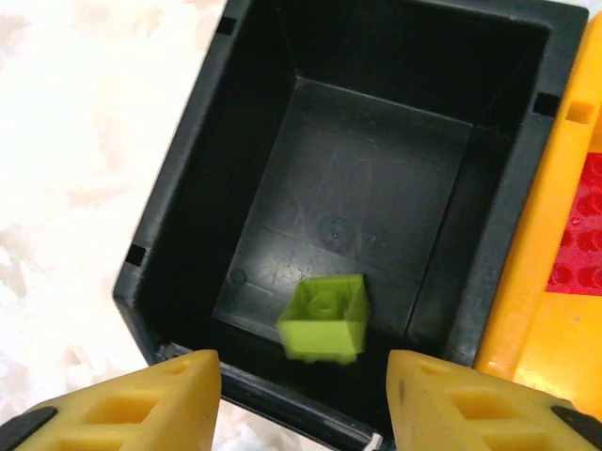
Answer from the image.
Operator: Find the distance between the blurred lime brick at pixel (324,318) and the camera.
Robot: approximately 15.9 cm
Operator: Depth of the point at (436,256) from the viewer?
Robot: approximately 17.9 cm
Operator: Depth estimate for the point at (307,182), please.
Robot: approximately 20.1 cm
